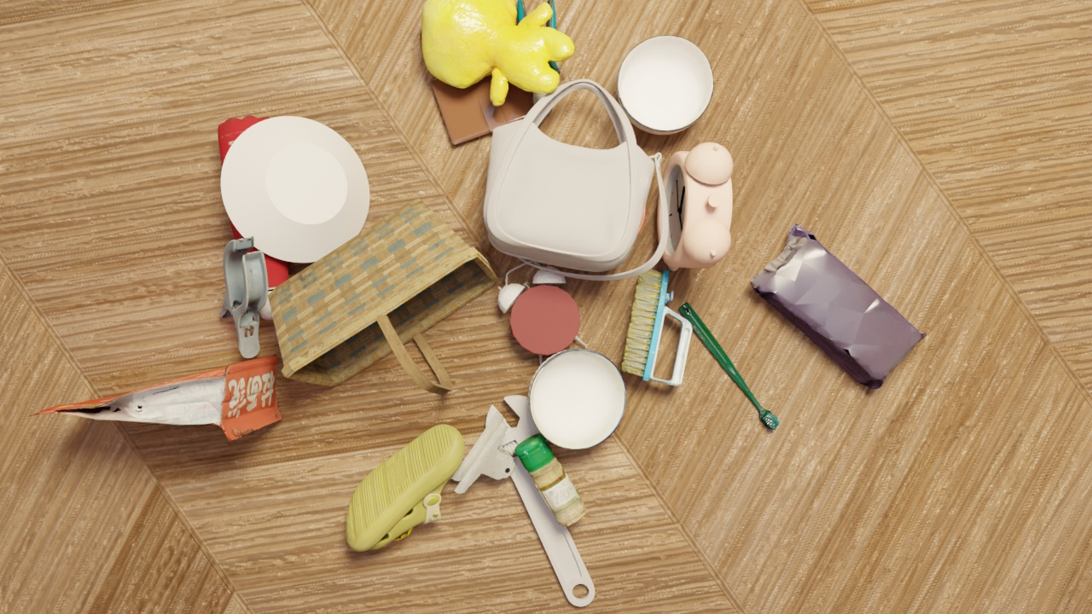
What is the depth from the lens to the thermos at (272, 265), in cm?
94.0
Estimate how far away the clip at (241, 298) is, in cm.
91.2
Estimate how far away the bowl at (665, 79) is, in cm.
93.8
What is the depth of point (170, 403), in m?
0.854
